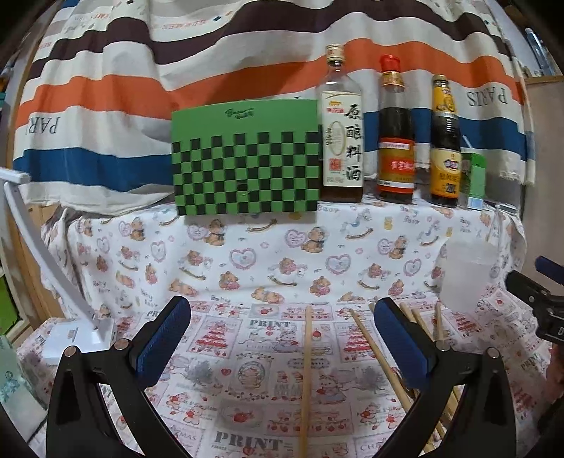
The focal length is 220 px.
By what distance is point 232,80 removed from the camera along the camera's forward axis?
268mm

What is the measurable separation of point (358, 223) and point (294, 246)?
3.66 inches

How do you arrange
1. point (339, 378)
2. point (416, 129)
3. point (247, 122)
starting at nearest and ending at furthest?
point (339, 378), point (247, 122), point (416, 129)

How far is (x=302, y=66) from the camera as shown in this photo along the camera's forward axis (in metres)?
0.307

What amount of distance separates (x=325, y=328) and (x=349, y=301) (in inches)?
2.91

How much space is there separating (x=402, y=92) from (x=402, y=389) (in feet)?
1.335

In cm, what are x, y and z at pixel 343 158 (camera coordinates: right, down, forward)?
(8.7, -10.7, 28.0)

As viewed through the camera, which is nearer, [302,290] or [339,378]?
[339,378]

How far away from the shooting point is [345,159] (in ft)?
0.919

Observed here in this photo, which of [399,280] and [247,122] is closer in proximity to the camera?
[247,122]

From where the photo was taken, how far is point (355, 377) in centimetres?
17.6

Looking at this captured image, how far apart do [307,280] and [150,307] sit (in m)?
0.261

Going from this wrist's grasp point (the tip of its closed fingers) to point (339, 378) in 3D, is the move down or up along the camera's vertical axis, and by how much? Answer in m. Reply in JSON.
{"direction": "down", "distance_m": 0.109}

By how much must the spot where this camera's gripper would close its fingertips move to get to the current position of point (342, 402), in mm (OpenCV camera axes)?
(57, 117, 17)

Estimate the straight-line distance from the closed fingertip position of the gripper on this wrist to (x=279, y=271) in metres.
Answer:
0.170

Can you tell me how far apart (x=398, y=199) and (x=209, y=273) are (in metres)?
0.307

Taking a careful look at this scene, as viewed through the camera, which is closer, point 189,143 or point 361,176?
point 189,143

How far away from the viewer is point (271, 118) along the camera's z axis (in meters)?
0.213

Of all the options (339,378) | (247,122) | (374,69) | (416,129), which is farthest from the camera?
(416,129)

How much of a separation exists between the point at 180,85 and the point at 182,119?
4.63 inches

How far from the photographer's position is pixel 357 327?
254mm

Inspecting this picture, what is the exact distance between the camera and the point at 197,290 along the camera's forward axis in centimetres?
30.7

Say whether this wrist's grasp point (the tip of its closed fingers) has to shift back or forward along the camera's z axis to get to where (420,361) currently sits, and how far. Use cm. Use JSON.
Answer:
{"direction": "back", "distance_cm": 7.5}

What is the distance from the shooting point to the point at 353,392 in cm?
15.8

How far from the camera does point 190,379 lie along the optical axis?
0.172 meters

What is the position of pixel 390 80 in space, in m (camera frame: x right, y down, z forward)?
(0.175, -0.246, 0.247)

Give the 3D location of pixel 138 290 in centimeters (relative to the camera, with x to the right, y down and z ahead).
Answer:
(-24.5, 9.6, 30.6)
